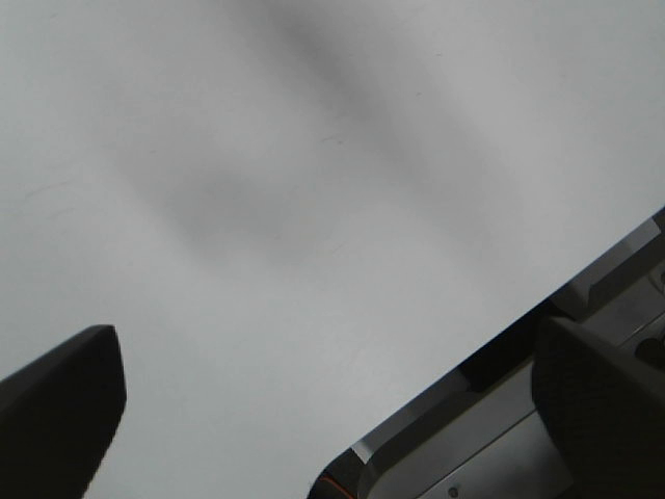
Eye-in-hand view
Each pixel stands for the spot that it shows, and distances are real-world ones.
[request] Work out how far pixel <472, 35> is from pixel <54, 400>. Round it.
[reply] Approx. 0.23 meters
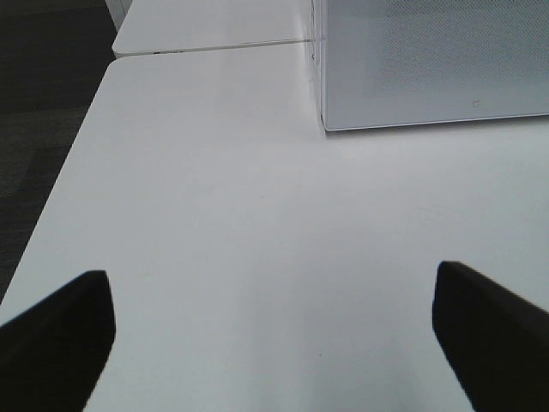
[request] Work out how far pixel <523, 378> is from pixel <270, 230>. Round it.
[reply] Approx. 0.37 meters
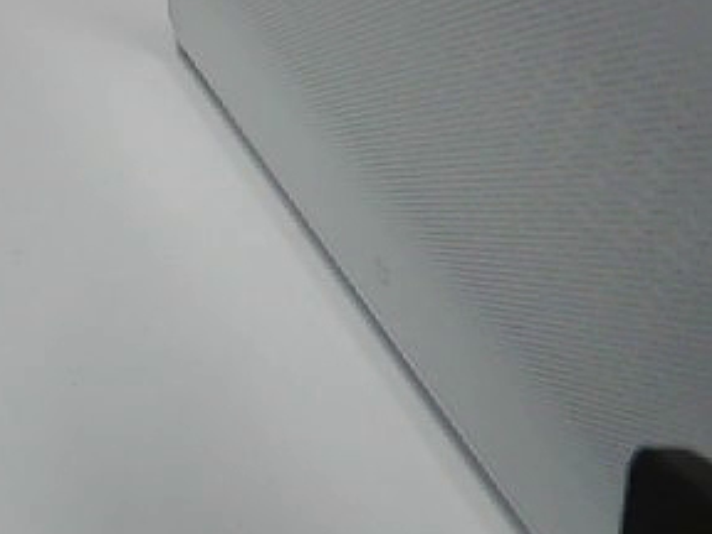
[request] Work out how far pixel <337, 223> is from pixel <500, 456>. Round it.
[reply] Approx. 0.10 meters
